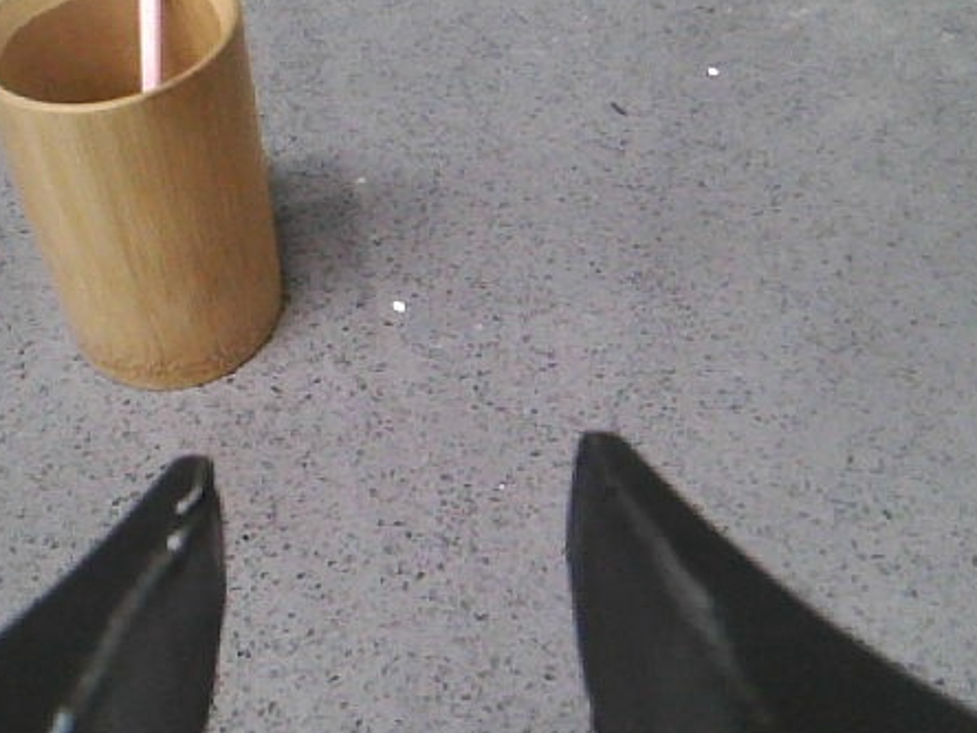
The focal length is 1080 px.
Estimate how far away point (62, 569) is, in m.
0.336
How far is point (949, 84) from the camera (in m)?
0.497
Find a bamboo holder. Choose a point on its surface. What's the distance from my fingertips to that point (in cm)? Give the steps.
Where the fingertips would meet: pixel (414, 527), depth ≈ 11.7 cm
Bamboo holder: pixel (141, 188), depth ≈ 31.1 cm
Ahead = object depth - fingertip depth = 31.1 - 11.7 = 19.4 cm
Right of the fingertips ≈ -7.3 cm
Down from the fingertips ≈ -4.4 cm
Distance = sqrt(ahead^2 + right^2 + down^2) = sqrt(19.4^2 + (-7.3)^2 + (-4.4)^2) = 21.2 cm
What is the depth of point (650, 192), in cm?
45.0
